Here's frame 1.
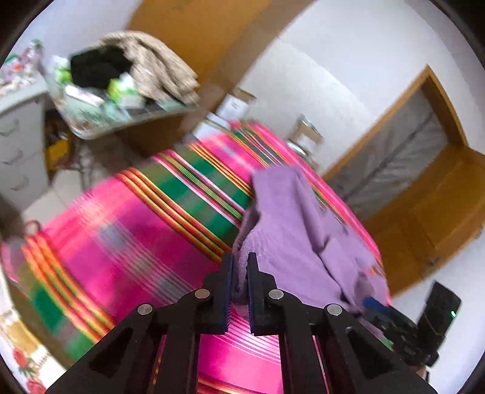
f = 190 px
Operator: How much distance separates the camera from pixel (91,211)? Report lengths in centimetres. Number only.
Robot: 14.2
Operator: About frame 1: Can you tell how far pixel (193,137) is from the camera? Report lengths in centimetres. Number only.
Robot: 112.6
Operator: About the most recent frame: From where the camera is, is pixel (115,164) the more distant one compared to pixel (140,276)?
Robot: Yep
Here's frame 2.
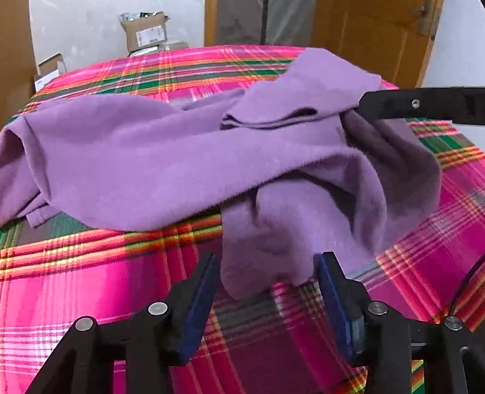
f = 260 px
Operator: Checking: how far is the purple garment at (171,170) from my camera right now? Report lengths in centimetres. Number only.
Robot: 20.5
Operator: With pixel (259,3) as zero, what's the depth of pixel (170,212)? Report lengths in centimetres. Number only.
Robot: -119.0
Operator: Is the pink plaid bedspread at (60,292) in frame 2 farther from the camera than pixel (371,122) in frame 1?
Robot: Nope
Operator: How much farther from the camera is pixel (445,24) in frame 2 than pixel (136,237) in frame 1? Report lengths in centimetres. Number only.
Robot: 57.2
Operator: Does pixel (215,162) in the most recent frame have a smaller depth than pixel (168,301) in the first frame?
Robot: Nope
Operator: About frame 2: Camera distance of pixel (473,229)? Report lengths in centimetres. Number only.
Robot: 17.1
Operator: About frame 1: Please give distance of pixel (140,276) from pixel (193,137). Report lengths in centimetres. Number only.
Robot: 113.5
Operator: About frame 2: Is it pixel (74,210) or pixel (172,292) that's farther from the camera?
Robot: pixel (74,210)
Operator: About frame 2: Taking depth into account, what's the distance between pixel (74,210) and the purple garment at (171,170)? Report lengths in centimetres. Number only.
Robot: 8.7
